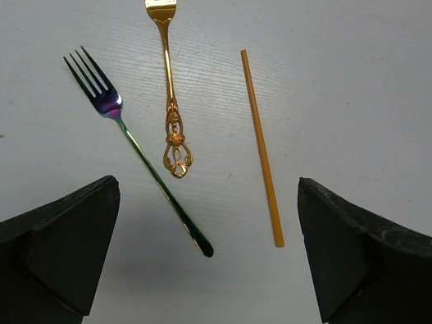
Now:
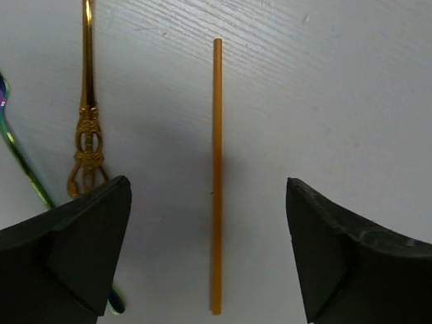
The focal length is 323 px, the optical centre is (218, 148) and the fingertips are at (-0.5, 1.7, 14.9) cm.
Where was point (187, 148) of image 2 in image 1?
[236, 123]
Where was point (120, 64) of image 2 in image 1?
[187, 76]
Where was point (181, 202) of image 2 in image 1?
[239, 161]
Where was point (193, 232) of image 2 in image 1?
[252, 183]
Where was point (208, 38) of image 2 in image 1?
[237, 51]
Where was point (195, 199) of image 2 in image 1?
[248, 158]
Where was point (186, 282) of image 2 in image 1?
[254, 223]
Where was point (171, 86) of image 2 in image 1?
[220, 84]
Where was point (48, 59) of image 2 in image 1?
[144, 80]
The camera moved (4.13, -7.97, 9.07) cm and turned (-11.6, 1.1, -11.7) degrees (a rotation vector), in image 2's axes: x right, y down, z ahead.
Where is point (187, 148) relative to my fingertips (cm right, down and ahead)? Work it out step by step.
Same point in image 1: (236, 123)
Lens distortion: small
With the camera's turn undone = (236, 123) rotated by (11.6, -1.1, 11.7) degrees = (242, 60)
Disparity in y = 60 - 148 = -88 px
Pixels from centre = 60 - 148 = -88 px
Depth = (focal length * move down - pixels from centre * move ahead) / disparity = (323 * (-7.97) - (-88) * 9.07) / (-88) = (-2574.31 - (-798.16)) / (-88) = -1776.15 / (-88) = 20.2 cm
Right of the camera = (x - centre x) * depth / focal length = (187 - 218) * 20.2 / 323 = -1.9 cm
Down from the camera = (y - centre y) * depth / focal length = (148 - 148) * 20.2 / 323 = 0.0 cm
From the fingertips = (right, down, depth) - fingertips = (-1.9, 0.0, 20.2) - (-0.5, 1.7, 14.9) = (-1.4, -1.7, 5.3) cm
Between the fingers? no
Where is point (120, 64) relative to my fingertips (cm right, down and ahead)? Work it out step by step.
Same point in image 1: (187, 76)
Lens distortion: small
With the camera's turn undone = (187, 76) rotated by (11.6, -1.1, 11.7) degrees = (202, -3)
Disparity in x = 202 - 120 = 82 px
Pixels from centre = 202 - 218 = -16 px
Depth = (focal length * move right - pixels from centre * move ahead) / disparity = (323 * 4.13 - (-16) * 9.07) / 82 = (1333.99 - (-145.12)) / 82 = 1479.11 / 82 = 18.0 cm
Right of the camera = (x - centre x) * depth / focal length = (120 - 218) * 18.0 / 323 = -5.5 cm
Down from the camera = (y - centre y) * depth / focal length = (64 - 148) * 18.0 / 323 = -4.7 cm
From the fingertips = (right, down, depth) - fingertips = (-5.5, -4.7, 18.0) - (-0.5, 1.7, 14.9) = (-5.0, -6.4, 3.1) cm
Between the fingers? no
